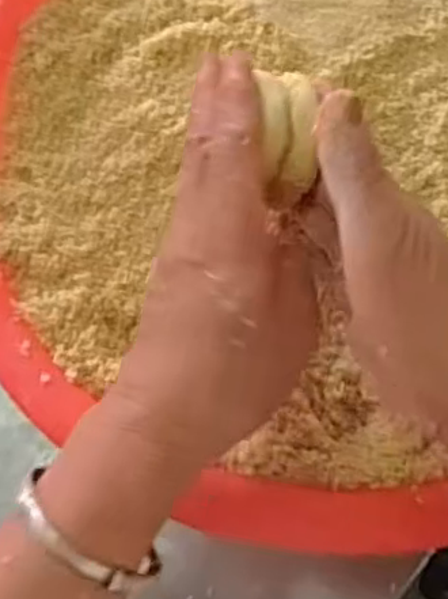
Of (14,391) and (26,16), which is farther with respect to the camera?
(26,16)

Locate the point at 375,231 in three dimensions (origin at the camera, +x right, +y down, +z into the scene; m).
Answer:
(0.054, -0.025, 0.283)

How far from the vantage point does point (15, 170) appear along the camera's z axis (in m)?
0.456

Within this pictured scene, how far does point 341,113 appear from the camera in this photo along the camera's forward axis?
11.16 inches

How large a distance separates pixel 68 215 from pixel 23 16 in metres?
0.133

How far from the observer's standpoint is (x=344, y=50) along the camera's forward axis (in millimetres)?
451

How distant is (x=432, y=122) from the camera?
0.437 m

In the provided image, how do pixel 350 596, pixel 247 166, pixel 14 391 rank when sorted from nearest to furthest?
pixel 247 166, pixel 14 391, pixel 350 596

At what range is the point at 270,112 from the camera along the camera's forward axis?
0.346 m

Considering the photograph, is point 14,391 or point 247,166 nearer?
point 247,166

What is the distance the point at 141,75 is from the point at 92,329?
6.00 inches

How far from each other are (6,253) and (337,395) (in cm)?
18.8

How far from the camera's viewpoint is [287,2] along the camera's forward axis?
46.7cm

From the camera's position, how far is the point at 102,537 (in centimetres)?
31.2

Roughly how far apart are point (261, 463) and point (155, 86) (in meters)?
0.222

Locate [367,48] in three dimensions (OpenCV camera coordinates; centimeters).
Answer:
(8.5, -14.8, 45.2)

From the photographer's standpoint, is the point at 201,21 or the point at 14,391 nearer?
the point at 14,391

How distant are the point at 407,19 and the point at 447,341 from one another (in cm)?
24.4

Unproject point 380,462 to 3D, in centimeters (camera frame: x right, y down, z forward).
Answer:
(7.3, 7.3, 38.4)

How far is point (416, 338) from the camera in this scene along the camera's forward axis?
28.8cm

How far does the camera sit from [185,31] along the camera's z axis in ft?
1.500

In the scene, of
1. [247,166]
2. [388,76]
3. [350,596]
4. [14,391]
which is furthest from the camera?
[350,596]

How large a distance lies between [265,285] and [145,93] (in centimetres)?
19.5
